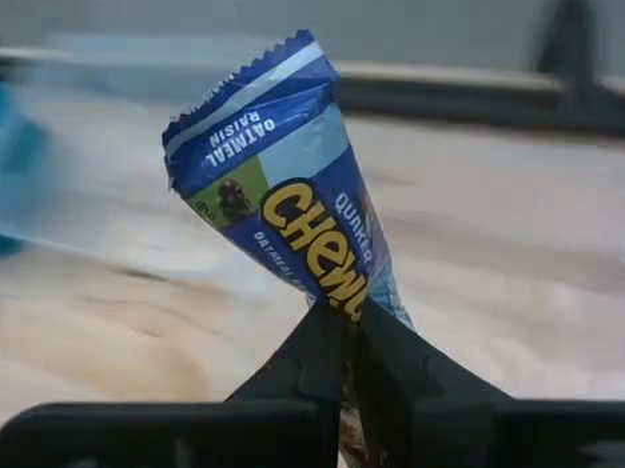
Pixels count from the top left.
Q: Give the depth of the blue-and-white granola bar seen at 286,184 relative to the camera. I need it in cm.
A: 8.0
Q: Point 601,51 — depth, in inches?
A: 9.7
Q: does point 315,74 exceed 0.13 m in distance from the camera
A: No.
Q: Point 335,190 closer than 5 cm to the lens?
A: No.
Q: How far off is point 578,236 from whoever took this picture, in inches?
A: 9.7
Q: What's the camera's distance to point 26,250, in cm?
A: 33.4
